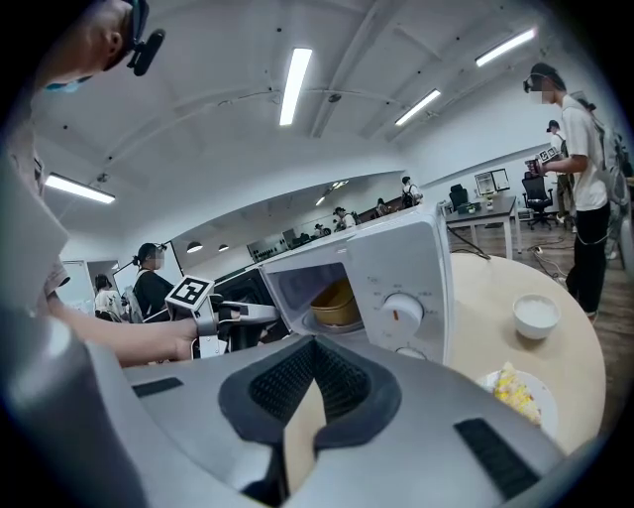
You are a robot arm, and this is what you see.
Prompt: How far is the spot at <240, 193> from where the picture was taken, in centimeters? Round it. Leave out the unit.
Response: 256

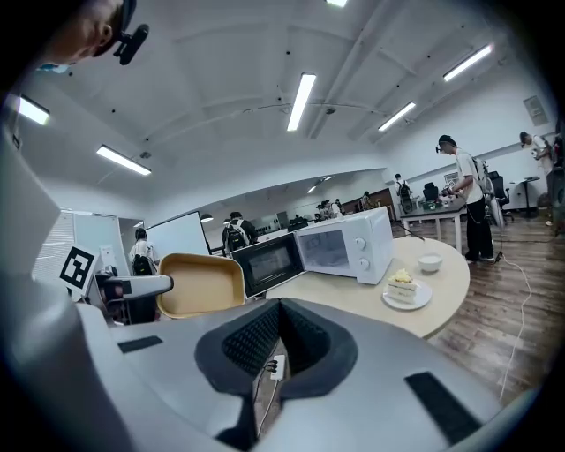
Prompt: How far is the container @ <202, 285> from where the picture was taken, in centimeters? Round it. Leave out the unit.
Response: 22

